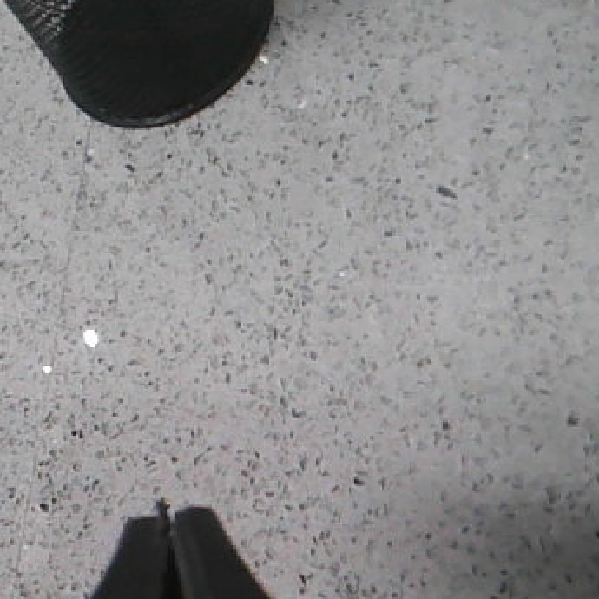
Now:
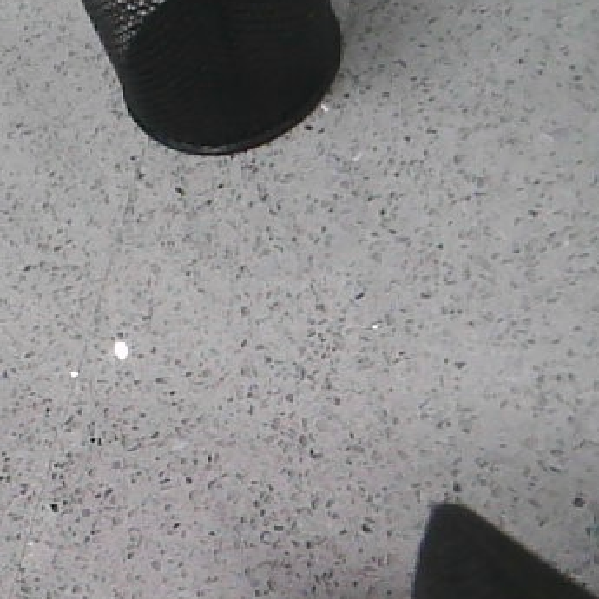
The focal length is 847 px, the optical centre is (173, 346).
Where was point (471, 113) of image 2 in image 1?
[412, 39]
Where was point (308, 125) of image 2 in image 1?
[249, 80]
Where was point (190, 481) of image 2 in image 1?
[175, 460]
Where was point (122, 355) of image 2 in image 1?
[92, 342]
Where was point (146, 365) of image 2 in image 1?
[118, 349]
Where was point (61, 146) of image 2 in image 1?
[7, 142]
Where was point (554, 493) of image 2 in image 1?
[547, 416]
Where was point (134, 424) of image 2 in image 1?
[113, 411]
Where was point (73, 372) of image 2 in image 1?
[46, 367]
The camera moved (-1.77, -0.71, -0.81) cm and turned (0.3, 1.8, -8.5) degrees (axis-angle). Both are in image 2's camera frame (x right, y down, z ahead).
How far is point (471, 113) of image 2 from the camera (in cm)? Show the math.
Same point in image 1: (412, 39)
Lens distortion: small
With the camera's turn undone = (412, 39) rotated by (-0.3, -1.8, 8.5) degrees = (425, 83)
Parallax in x = 425 − 471 = -46 px
Pixels from centre = 425 − 173 = 252 px
Depth = (focal length × move right − pixels from centre × move ahead) ÷ parallax = (847 × (-1.77) − 252 × (-0.81)) ÷ (-46) = (-1499.19 − (-204.12)) ÷ (-46) = -1295.07 ÷ (-46) = 28.2 cm
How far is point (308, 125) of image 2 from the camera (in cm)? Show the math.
Same point in image 1: (249, 80)
Lens distortion: small
With the camera's turn undone = (249, 80) rotated by (-0.3, -1.8, 8.5) degrees = (260, 98)
Parallax in x = 260 − 308 = -48 px
Pixels from centre = 260 − 173 = 87 px
Depth = (focal length × move right − pixels from centre × move ahead) ÷ parallax = (847 × (-1.77) − 87 × (-0.81)) ÷ (-48) = (-1499.19 − (-70.47)) ÷ (-48) = -1428.72 ÷ (-48) = 29.8 cm
